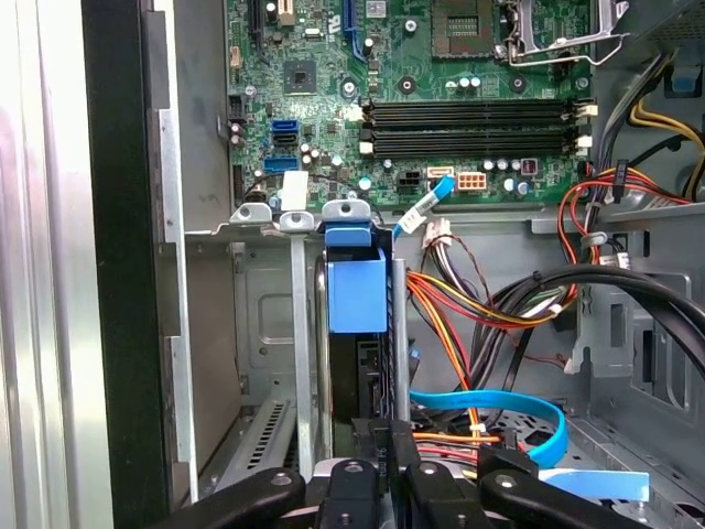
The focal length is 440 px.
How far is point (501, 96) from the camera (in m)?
0.298
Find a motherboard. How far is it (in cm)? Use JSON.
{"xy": [380, 98], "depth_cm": 29.8}
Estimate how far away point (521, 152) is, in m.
0.294
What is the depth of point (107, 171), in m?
0.141
